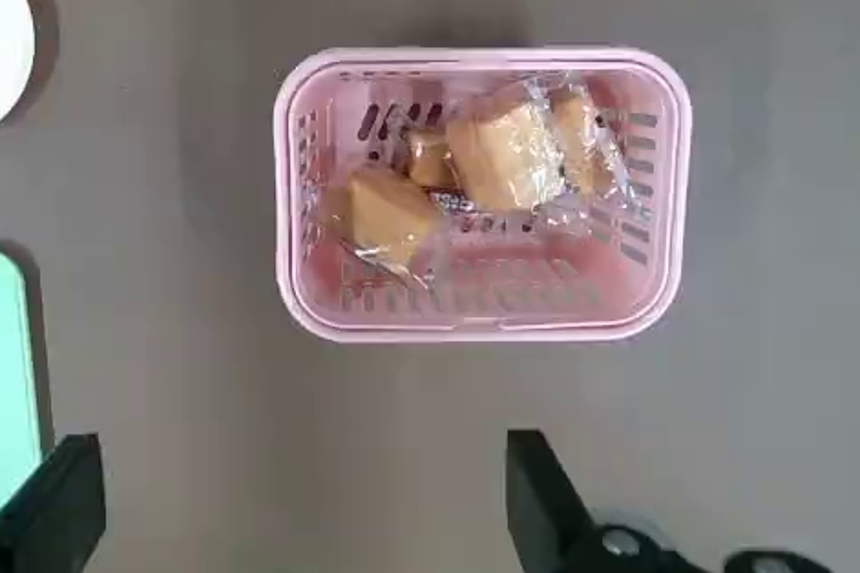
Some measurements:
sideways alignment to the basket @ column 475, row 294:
Right 10.6cm.
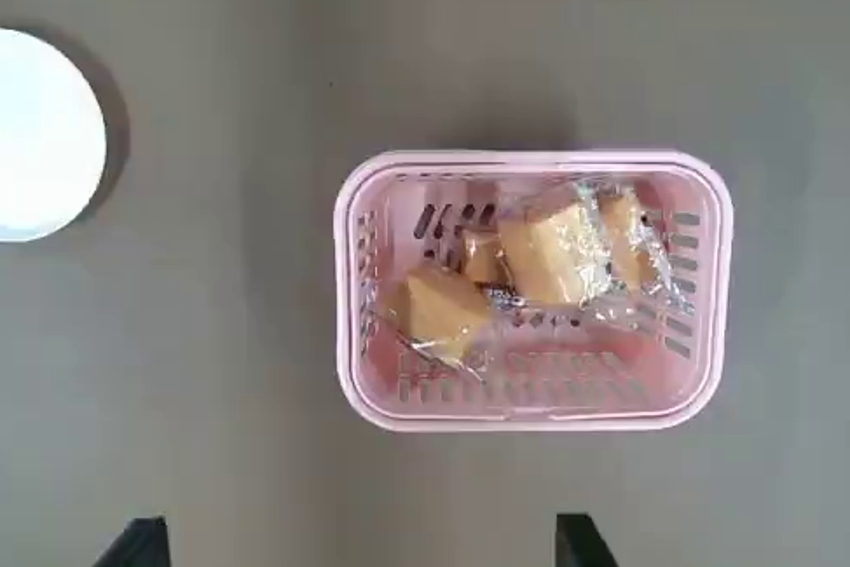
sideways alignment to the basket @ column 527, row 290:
Right 10.7cm.
